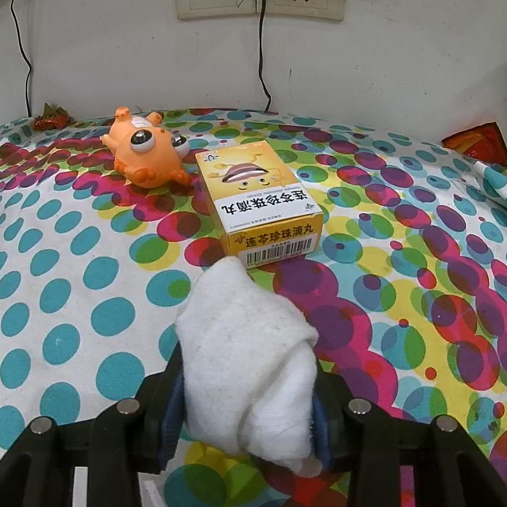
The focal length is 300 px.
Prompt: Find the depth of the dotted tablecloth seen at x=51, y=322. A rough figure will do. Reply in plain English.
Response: About 143 mm from the camera.

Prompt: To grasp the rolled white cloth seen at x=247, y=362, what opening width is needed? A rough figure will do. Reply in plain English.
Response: That'd be about 41 mm.

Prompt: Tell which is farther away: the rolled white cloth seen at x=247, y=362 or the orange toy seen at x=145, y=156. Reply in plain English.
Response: That would be the orange toy.

